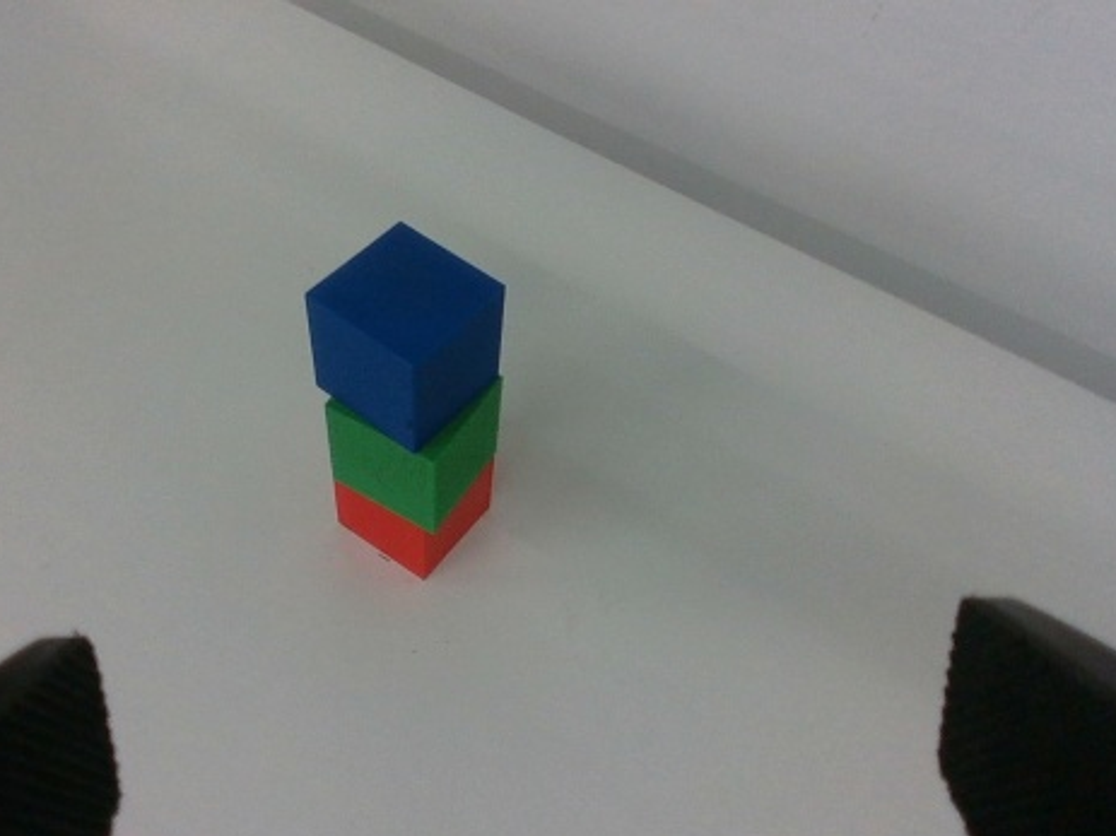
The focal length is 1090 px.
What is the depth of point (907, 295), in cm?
67.6
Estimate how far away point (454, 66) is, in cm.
75.9
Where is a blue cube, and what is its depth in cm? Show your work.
Location: (406, 311)
Opposite edges: (328, 277), (483, 387)
Apparent size = √((483 − 328)² + (387 − 277)²) = 190 px
Actual size ≈ 7.3 cm
Depth = focal length × actual size ÷ apparent size = 1090 × 7.3 ÷ 190 = 41.9 cm
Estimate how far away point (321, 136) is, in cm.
64.6
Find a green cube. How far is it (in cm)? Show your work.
Location: (418, 483)
Opposite edges: (332, 472), (495, 451)
Apparent size = √((495 − 332)² + (472 − 451)²) = 164 px
Actual size ≈ 6.9 cm
Depth = focal length × actual size ÷ apparent size = 1090 × 6.9 ÷ 164 = 45.9 cm
